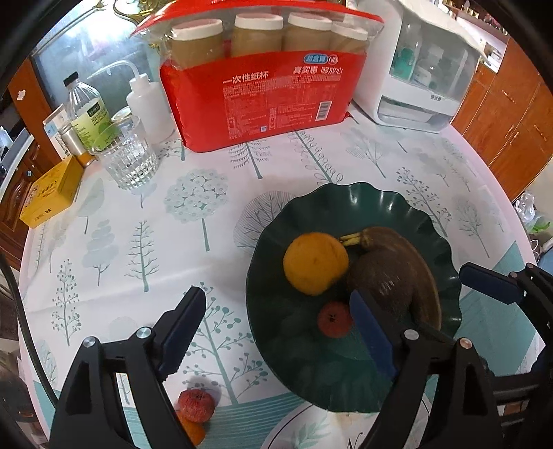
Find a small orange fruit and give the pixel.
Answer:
[193,432]

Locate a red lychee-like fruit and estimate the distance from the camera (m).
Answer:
[196,405], 0.125 m

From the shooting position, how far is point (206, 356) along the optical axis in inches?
6.70

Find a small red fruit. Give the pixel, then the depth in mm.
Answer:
(333, 319), 161 mm

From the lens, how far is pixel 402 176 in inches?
11.01

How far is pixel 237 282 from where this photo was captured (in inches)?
8.09

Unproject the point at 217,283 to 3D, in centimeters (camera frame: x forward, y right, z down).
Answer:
(20.4, -5.8, 5.0)

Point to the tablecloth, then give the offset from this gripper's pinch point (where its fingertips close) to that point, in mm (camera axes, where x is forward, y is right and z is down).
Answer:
[145, 242], offset (91, -156, -25)

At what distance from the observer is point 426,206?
0.255m

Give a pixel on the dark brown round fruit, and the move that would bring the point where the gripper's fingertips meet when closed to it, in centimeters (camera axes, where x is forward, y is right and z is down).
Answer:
(387,280), offset (1.8, 8.8, 0.2)

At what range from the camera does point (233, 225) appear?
0.771 ft

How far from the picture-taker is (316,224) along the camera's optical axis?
8.72 inches

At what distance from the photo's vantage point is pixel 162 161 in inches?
11.25

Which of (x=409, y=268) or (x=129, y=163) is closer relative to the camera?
(x=409, y=268)

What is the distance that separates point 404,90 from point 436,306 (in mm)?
333

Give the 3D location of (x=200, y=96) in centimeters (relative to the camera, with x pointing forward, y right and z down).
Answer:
(19.5, -8.5, -15.7)

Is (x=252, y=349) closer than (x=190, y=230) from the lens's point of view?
Yes

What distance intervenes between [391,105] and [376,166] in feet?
0.493

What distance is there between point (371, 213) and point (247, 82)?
0.692ft

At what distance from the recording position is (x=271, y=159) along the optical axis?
28.4cm

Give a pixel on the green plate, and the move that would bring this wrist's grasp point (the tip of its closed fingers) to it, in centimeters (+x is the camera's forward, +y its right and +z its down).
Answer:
(373, 204), offset (9.8, 11.5, -7.0)

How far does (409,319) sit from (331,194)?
162mm

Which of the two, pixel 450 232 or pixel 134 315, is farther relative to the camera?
pixel 450 232
